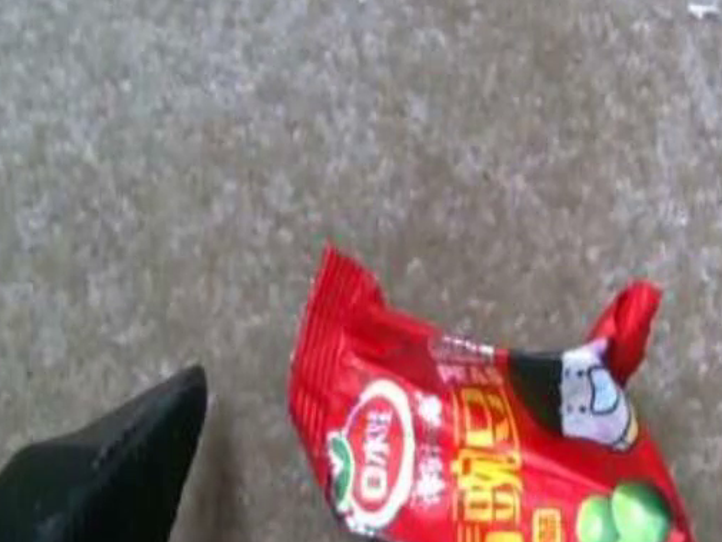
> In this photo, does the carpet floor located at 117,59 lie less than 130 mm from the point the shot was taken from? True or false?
False
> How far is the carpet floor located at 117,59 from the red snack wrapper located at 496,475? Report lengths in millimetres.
Approximately 112 mm
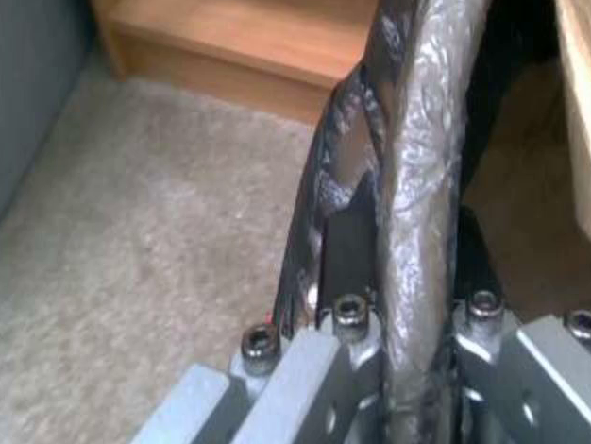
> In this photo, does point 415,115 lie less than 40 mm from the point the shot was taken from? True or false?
False
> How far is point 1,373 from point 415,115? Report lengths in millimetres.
Approximately 429 mm
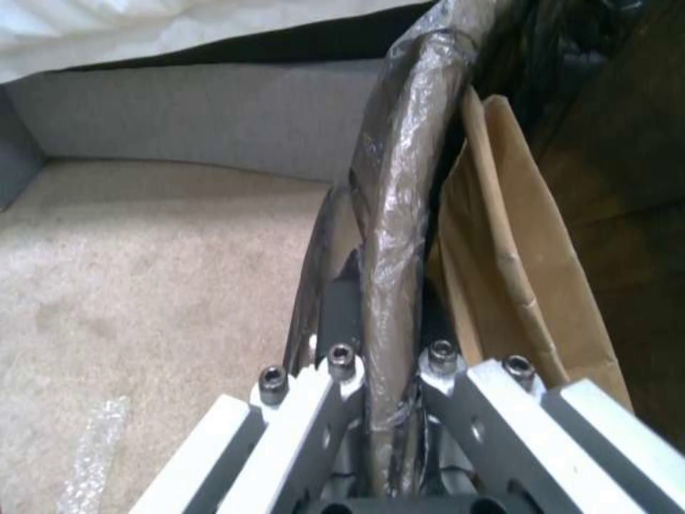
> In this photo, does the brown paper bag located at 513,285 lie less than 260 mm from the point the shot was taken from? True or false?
True
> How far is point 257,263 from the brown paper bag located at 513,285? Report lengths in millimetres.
Approximately 422 mm
